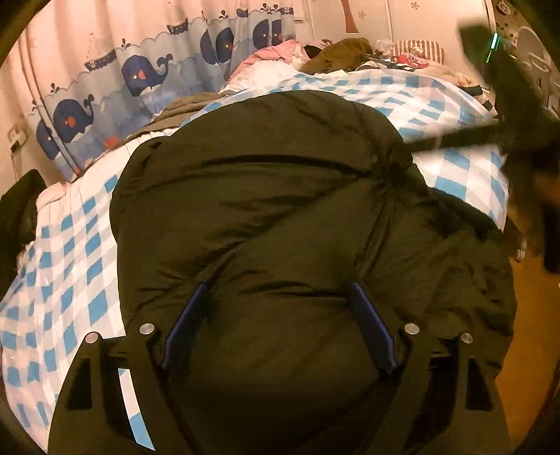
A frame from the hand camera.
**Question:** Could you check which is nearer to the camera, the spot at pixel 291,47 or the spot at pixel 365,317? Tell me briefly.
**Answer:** The spot at pixel 365,317, by the look of it.

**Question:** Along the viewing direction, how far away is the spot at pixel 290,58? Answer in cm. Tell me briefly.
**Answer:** 100.2 cm or so.

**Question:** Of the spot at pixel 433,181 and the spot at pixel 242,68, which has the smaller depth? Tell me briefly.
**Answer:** Should be the spot at pixel 433,181.

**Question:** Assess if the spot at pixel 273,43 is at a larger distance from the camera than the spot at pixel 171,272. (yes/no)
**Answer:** yes

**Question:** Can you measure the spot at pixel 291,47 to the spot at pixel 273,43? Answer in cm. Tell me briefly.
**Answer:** Around 14.5 cm, point to point.

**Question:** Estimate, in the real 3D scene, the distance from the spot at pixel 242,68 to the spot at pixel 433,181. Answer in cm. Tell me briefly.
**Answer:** Around 125.5 cm.

